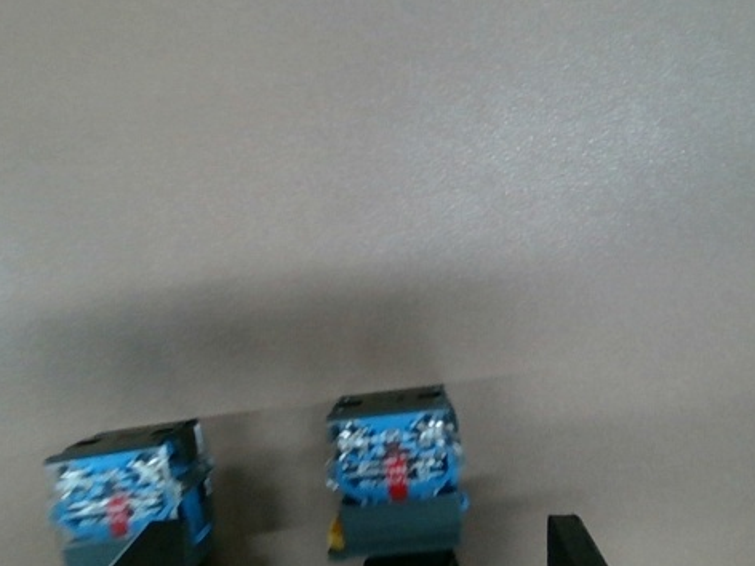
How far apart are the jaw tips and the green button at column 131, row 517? About 2.5 in from the green button at column 131, row 517.
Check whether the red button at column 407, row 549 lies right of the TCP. yes
